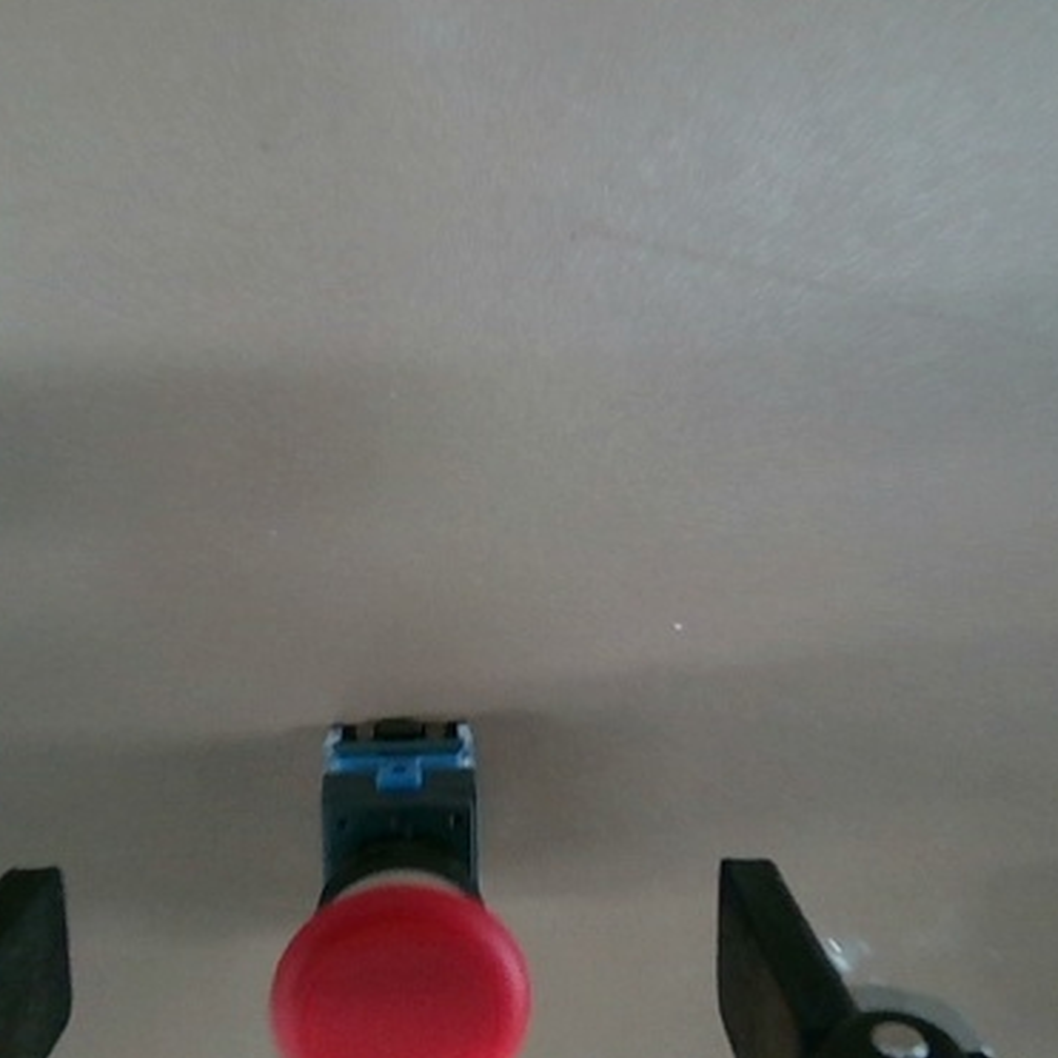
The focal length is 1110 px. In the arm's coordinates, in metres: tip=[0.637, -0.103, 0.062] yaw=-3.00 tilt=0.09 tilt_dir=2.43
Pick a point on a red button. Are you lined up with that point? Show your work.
Red button: pixel (397, 999)
Where the gripper would land: (398, 884)
Offset right in the picture ≈ 0.000 m
Offset up in the picture ≈ -0.014 m
Picture right, in the arm's axes = (cos(yaw), sin(yaw)) = (cos(-3.00), sin(-3.00)) = (-0.990, -0.141)
Picture up, in the arm's axes = (-sin(yaw), cos(yaw)) = (0.141, -0.990)
Move = offset right × picture right + offset up × picture up = 0.000 × (-0.990, -0.141) + (-0.014) × (0.141, -0.990) = (-0.002, 0.014) m
Target = tip + move = (0.637, -0.103) + (-0.002, 0.014) = (0.635, -0.089) m
Length of the move = √((-0.002)² + 0.014²) = 0.014 m
Lined up (within 0.02 m)? 0.014 < 0.02, so yes
